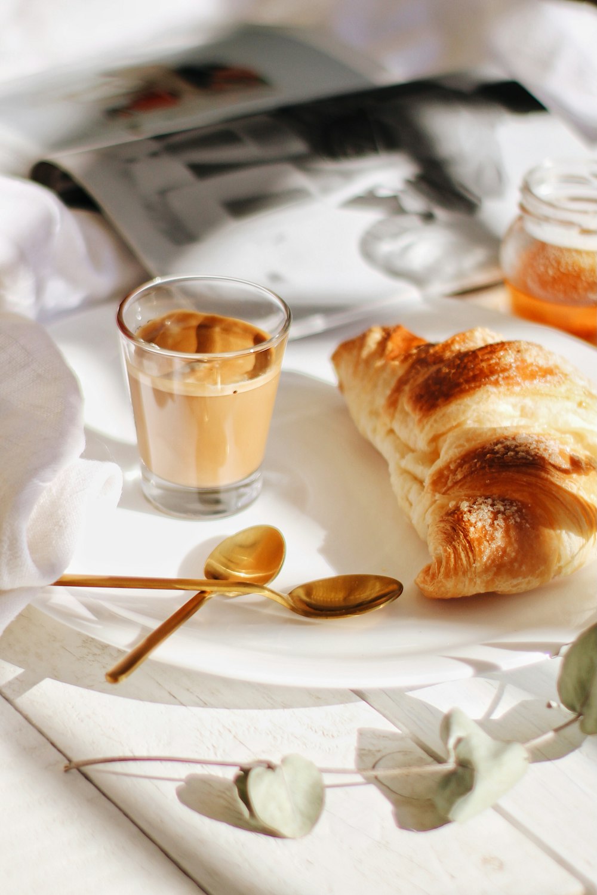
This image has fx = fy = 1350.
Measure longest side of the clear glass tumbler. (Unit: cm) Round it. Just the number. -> 9
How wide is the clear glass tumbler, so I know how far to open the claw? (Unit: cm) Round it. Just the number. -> 6
